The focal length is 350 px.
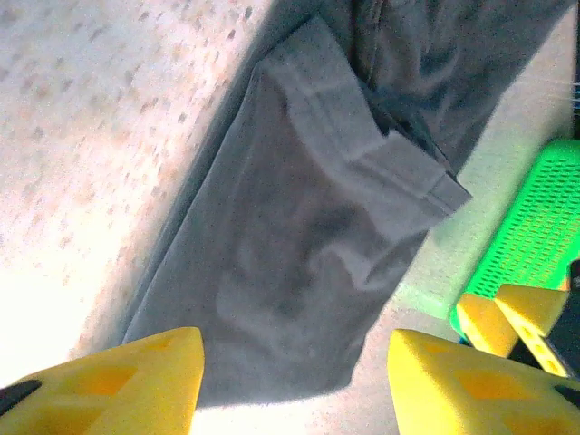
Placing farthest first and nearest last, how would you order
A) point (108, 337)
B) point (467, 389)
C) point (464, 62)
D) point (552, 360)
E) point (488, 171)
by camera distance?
point (488, 171), point (464, 62), point (552, 360), point (108, 337), point (467, 389)

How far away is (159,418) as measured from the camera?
0.067m

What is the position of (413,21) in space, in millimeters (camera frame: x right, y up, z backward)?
(69, 109, -194)

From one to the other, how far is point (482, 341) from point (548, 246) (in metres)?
0.231

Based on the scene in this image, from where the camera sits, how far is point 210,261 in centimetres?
17.3

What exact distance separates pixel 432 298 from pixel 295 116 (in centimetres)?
36.8

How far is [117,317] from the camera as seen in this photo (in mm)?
166

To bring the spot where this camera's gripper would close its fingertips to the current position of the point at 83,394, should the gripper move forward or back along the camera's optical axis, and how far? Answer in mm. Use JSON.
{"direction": "back", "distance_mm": 30}

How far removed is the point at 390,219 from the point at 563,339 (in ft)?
0.419

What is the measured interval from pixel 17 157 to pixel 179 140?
0.057 metres

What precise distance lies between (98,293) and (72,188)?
0.051 meters

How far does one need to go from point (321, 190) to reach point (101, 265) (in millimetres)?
114

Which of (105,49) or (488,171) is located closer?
(105,49)

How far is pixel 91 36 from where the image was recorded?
0.381 ft

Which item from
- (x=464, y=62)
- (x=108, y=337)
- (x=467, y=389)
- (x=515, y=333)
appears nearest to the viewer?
(x=467, y=389)

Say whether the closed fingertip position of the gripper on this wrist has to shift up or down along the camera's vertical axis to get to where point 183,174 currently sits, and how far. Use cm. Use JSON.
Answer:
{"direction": "up", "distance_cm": 5.3}

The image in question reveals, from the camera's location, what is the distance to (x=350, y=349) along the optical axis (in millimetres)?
285

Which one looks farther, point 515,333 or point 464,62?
point 515,333

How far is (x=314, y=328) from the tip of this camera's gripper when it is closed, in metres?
0.152

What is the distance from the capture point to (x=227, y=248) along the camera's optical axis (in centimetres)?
17.7

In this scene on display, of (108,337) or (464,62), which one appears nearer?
(108,337)

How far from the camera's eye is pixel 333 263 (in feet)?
0.726

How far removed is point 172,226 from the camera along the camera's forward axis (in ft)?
0.539

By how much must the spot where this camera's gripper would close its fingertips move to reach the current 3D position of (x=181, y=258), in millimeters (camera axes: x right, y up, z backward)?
(-51, 15, -69)

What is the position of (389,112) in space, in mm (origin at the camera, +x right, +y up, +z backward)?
(54, 56, -190)

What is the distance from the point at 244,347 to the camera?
204 mm

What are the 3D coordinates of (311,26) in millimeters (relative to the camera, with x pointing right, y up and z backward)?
(9, 85, -156)
